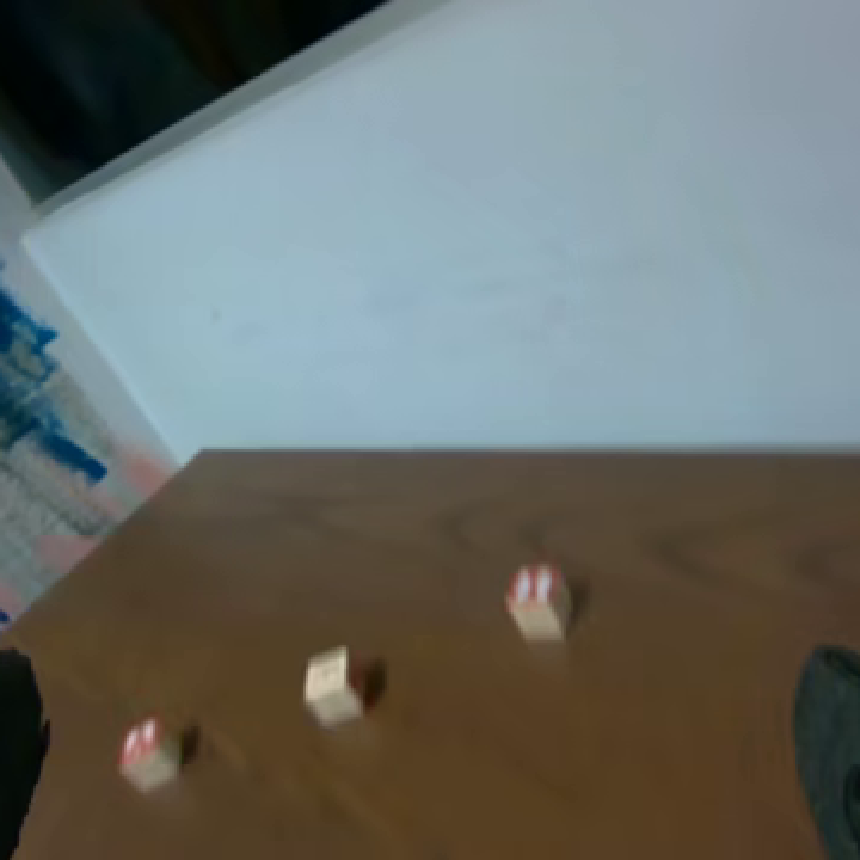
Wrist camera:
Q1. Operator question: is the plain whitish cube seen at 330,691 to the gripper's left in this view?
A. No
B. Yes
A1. B.

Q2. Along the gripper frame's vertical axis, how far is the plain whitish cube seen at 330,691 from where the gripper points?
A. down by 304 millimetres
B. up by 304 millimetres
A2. A.

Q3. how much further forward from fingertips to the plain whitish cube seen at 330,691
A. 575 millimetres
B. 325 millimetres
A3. B.

